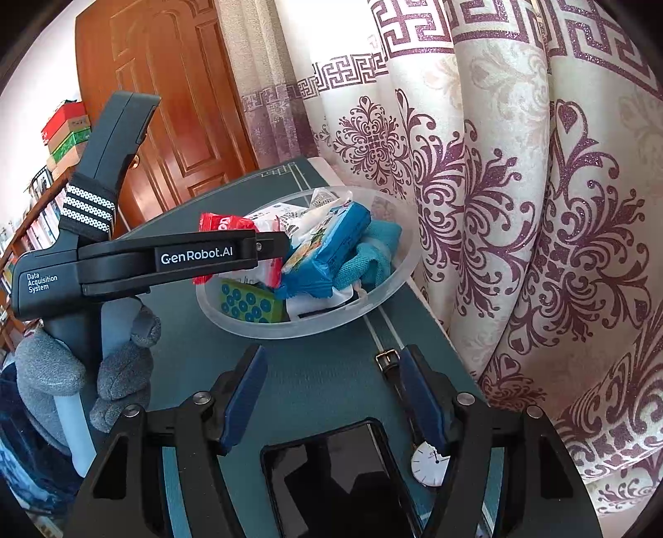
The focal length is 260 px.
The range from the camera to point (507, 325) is 139 mm.
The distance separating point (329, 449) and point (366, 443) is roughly 22 mm.
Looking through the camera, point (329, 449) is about 124 mm away.
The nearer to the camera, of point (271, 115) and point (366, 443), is point (366, 443).
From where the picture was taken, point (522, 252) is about 98 mm away.
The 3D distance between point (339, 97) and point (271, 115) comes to 328 mm.
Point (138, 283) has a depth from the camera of 76 mm.
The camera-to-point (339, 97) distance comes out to 297 mm.
